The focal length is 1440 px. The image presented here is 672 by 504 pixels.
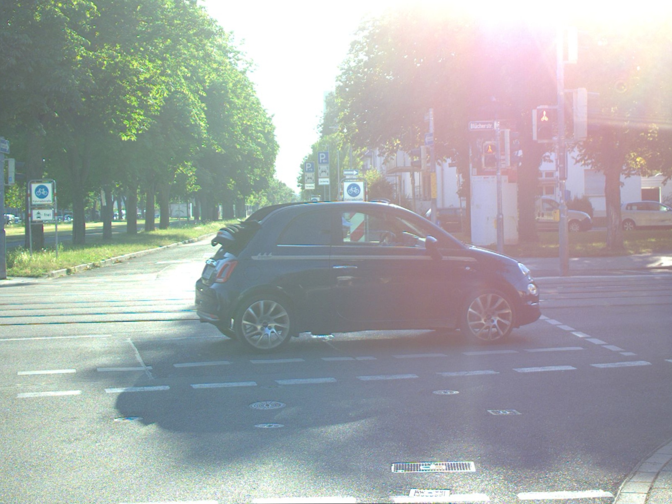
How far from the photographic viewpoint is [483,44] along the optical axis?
120 ft

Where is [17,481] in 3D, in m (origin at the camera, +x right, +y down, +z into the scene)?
(-1.81, 1.30, 8.20)

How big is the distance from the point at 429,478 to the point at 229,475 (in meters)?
1.15

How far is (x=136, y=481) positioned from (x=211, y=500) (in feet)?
2.35

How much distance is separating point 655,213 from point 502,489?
58.5 metres

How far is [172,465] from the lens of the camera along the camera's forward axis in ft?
28.5

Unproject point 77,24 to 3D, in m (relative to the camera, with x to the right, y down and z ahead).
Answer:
(-6.93, -6.06, 38.72)

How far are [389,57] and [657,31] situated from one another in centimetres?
1698

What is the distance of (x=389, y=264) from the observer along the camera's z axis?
46.7 ft

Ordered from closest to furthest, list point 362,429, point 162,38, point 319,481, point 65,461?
1. point 319,481
2. point 65,461
3. point 362,429
4. point 162,38

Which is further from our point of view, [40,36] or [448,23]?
[448,23]

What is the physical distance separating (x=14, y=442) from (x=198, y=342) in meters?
5.91

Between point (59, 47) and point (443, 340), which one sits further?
point (59, 47)

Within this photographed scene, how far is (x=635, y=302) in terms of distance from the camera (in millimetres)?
19153

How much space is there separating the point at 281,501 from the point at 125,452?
1966 millimetres

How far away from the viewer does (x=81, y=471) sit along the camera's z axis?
28.2 ft

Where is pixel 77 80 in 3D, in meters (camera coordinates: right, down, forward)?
(-6.56, -4.32, 36.57)

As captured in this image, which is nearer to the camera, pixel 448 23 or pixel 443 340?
pixel 443 340

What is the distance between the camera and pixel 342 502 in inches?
297

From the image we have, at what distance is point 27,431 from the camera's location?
993 cm

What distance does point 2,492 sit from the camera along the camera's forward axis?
7.91 meters

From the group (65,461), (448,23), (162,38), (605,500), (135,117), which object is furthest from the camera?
(135,117)

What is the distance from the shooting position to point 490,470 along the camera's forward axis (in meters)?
8.38
